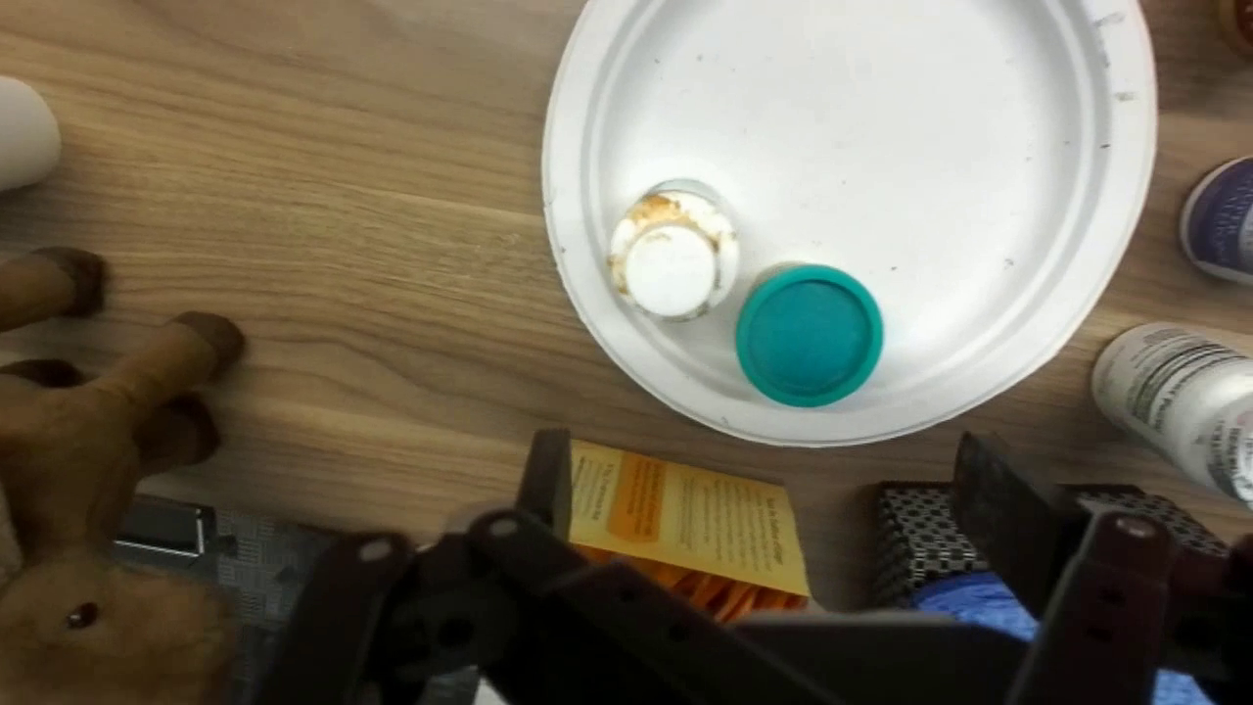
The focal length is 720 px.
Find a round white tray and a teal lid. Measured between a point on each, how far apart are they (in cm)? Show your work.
Round white tray: at (880, 117), depth ≈ 27.7 cm
Teal lid: at (811, 335), depth ≈ 25.7 cm
Gap in the image plane ≈ 9.0 cm
Depth gap = 27.7 - 25.7 = 2.0 cm
Total distance = √(gap in the image plane² + depth gap²) = √(9.0² + 2.0²) = 9.2 cm
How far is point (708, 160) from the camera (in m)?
0.29
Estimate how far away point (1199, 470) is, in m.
0.24
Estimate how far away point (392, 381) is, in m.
0.33
